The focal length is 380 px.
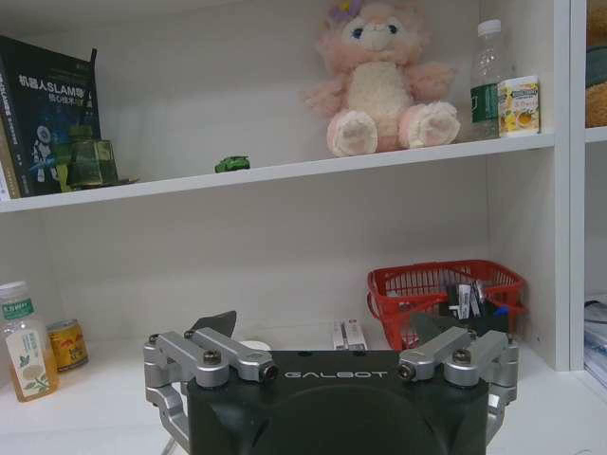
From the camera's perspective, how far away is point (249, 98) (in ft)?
2.439

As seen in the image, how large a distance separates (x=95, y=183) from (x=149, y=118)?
0.614 feet

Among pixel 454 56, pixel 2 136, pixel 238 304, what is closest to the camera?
pixel 2 136

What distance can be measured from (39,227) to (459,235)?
91.0 cm

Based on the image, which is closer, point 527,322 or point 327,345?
point 527,322

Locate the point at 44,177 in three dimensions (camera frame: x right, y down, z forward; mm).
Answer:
(-456, -95, 646)

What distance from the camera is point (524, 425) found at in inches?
17.74

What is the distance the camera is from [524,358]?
585mm

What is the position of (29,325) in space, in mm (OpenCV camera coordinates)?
(-475, 162, 637)

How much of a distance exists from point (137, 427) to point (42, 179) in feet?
1.459

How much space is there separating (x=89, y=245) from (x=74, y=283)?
0.103 metres

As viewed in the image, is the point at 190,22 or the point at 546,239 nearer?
the point at 546,239

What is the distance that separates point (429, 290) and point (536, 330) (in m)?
0.211

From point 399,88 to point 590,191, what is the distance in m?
0.451

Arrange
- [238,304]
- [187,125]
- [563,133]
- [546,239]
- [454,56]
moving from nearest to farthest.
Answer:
[563,133] → [546,239] → [454,56] → [187,125] → [238,304]

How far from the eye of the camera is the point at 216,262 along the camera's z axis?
81.3cm

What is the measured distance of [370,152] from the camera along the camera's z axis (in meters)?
0.538

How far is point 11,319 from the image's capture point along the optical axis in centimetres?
62.9

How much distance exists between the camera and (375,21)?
1.935 feet

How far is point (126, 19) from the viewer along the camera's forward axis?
0.728m

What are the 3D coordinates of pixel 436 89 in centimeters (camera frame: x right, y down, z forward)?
(21.4, -23.1, 60.1)

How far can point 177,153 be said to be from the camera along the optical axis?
0.777 meters
